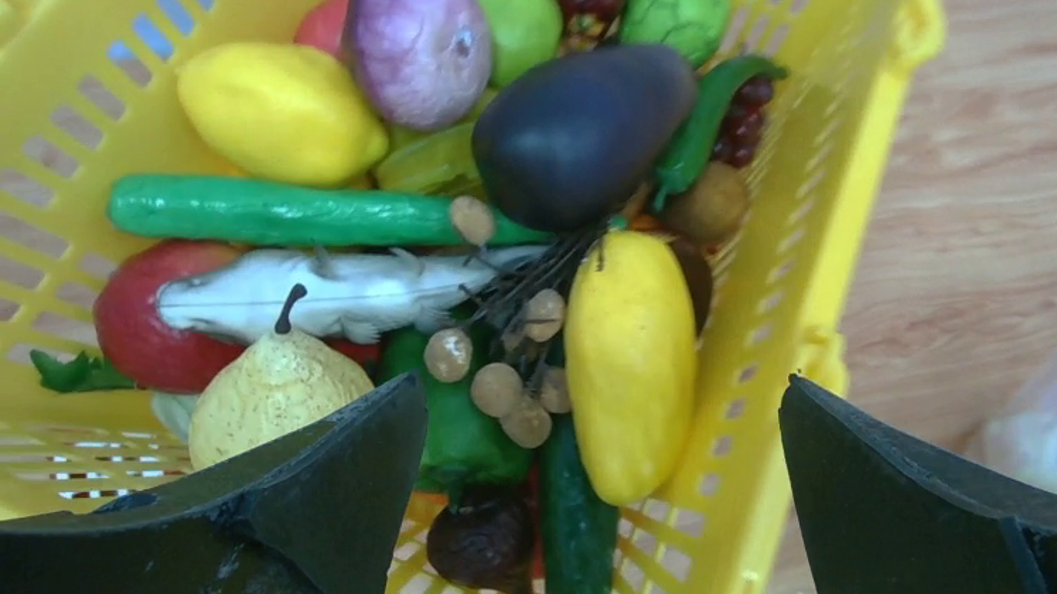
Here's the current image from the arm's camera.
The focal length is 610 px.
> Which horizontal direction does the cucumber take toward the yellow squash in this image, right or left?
right
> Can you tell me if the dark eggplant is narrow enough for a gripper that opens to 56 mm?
Nope
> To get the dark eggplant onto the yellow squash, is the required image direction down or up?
down
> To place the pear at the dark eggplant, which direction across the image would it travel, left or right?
right
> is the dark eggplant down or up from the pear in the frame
up
